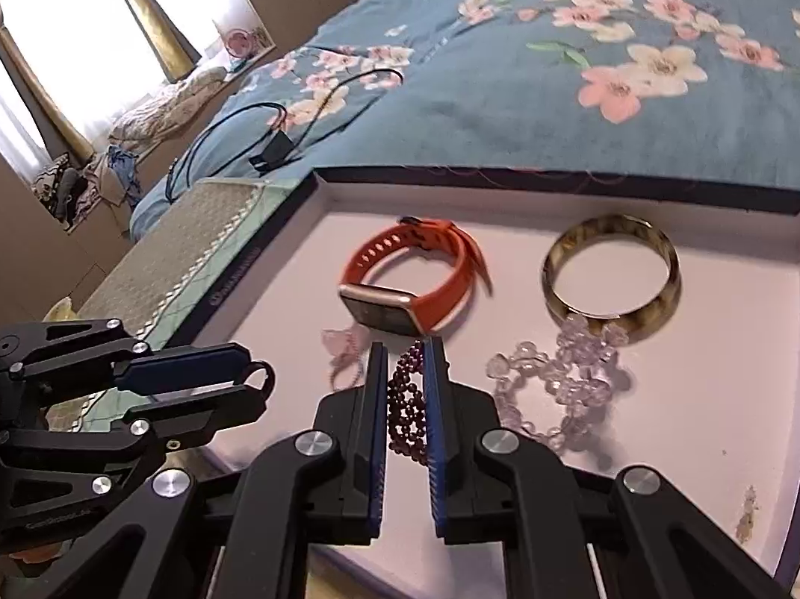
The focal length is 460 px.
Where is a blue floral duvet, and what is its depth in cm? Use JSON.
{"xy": [699, 18], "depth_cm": 46.7}
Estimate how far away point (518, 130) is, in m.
0.421
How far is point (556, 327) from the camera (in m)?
0.186
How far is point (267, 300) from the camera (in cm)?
28.4
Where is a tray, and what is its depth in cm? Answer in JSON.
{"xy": [724, 398], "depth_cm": 13.0}
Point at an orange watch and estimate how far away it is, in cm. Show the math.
Pixel: (392, 311)
Opposite edges: (355, 319), (467, 234)
Apparent size = √((467 - 355)² + (319 - 234)²) = 141 px
Physical size ≈ 6.8 cm
Depth = focal length · physical size / apparent size = 460 · 6.8 / 141 = 22.2 cm
